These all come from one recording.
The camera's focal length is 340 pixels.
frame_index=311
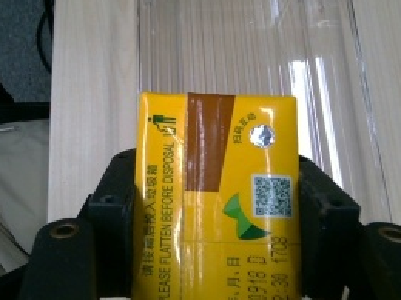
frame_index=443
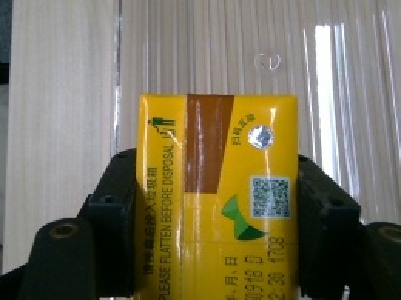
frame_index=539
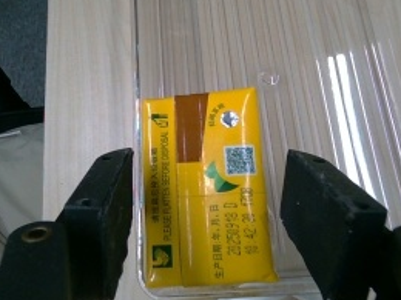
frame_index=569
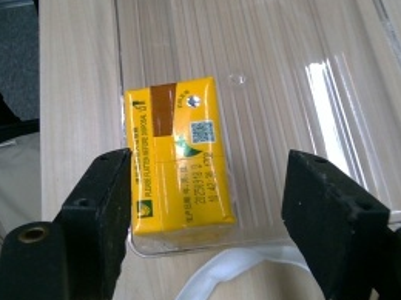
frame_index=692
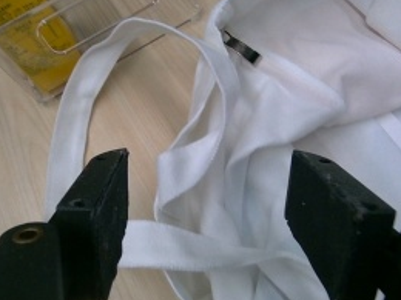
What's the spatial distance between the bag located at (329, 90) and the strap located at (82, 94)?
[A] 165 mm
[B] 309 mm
[A] 165 mm
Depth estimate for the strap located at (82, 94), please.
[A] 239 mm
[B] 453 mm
[A] 239 mm
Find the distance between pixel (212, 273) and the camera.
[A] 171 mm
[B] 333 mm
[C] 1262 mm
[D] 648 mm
[A] 171 mm
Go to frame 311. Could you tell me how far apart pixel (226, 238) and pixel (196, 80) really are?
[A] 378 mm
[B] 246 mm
[B] 246 mm
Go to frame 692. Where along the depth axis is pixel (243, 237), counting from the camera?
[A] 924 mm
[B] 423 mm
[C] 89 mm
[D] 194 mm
[D] 194 mm
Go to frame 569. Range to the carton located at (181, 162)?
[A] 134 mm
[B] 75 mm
[A] 134 mm
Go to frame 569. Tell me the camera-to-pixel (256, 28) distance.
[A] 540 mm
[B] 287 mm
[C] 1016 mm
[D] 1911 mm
[B] 287 mm
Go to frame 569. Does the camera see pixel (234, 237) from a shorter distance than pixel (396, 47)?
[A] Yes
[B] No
[A] Yes
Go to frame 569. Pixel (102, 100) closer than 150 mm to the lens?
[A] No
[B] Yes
[A] No
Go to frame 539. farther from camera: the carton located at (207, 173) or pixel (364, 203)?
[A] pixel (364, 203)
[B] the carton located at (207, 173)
[B] the carton located at (207, 173)
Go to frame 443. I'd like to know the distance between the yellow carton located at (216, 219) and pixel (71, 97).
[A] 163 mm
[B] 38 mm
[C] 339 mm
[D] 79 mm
[A] 163 mm
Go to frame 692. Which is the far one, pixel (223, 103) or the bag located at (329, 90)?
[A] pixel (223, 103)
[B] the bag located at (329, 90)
[B] the bag located at (329, 90)
